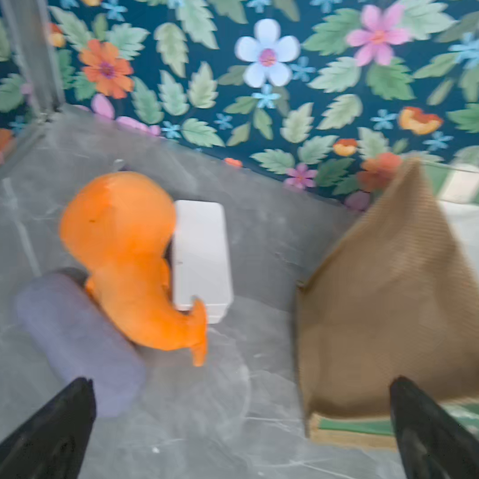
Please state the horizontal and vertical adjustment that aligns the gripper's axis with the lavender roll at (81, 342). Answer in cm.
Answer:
left by 15.9 cm, then down by 13.9 cm
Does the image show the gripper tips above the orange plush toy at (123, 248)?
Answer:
no
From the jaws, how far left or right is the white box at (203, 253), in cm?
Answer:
left by 5.2 cm
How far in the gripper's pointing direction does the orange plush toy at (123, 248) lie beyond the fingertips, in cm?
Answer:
20.7 cm
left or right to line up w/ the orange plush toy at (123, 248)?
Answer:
left
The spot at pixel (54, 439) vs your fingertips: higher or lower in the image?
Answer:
lower
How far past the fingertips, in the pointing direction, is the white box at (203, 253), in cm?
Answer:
24.7 cm
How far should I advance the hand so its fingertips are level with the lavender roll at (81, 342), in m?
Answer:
0.147 m
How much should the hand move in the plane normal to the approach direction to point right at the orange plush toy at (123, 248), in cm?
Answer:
left by 12.9 cm, then down by 7.8 cm
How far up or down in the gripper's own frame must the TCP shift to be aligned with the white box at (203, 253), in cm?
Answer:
down by 10.9 cm
